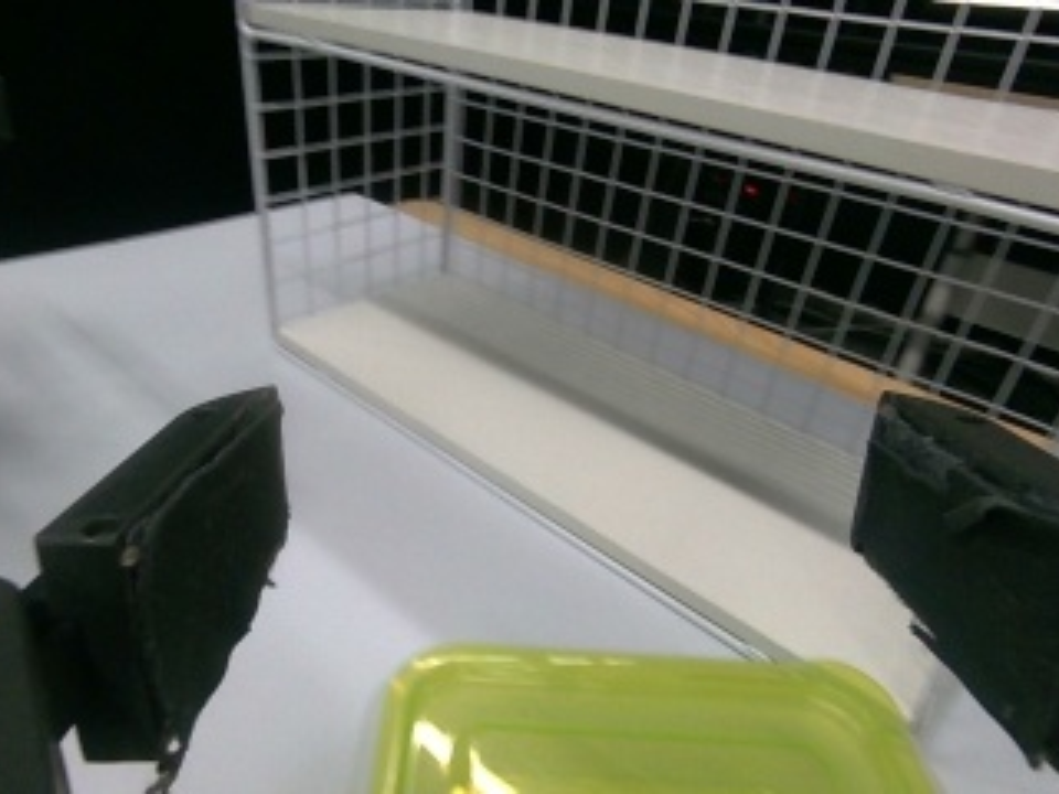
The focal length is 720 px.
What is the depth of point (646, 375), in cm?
44.7
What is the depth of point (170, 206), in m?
0.811
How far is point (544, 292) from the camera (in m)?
0.552
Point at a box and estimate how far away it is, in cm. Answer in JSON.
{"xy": [643, 729], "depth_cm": 20.7}
